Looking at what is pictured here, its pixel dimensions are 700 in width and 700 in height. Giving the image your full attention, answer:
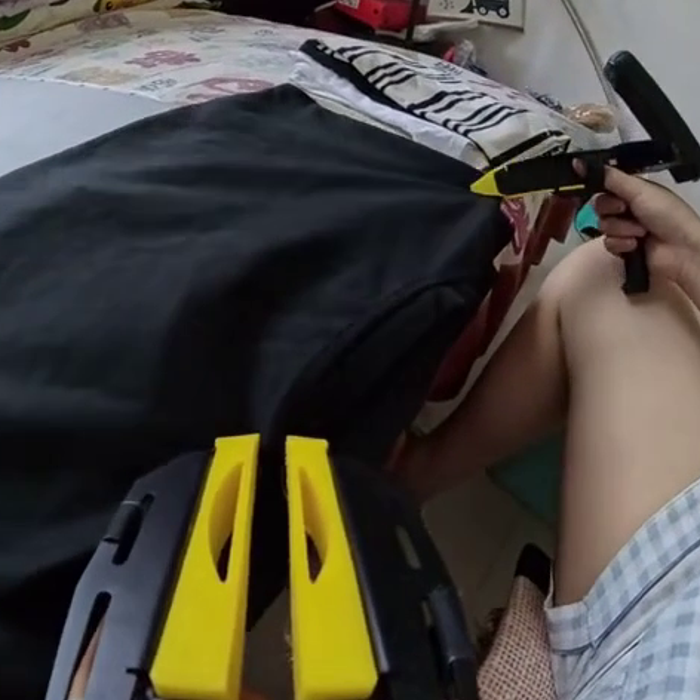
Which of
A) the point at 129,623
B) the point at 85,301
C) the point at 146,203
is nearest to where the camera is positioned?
the point at 129,623

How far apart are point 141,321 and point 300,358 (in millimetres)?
99

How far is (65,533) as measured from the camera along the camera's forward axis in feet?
0.476

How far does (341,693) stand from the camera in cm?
5.2

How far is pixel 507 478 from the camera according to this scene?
2.570 ft

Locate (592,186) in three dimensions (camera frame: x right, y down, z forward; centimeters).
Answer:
(20.9, -14.5, 32.2)

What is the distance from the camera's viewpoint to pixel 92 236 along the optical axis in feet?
0.875

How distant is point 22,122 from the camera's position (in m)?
0.399

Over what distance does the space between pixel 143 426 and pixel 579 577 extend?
352mm

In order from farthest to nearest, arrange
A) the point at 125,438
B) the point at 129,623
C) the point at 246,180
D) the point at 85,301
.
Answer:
the point at 246,180, the point at 85,301, the point at 125,438, the point at 129,623

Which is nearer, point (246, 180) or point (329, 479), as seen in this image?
point (329, 479)

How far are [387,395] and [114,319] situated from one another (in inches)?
6.76

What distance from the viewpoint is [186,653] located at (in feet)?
0.171

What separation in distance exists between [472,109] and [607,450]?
529 millimetres

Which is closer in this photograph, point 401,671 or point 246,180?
point 401,671

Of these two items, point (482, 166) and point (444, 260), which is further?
point (482, 166)

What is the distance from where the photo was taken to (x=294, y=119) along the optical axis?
470 millimetres

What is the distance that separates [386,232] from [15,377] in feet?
0.956

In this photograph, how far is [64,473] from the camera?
16.1 cm

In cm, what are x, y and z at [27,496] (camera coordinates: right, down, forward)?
(-15.1, 6.4, 14.8)

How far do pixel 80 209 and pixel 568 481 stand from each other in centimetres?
47.8

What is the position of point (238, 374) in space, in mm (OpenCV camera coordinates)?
(-62, 13, 225)

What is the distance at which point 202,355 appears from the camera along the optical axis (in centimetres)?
22.5
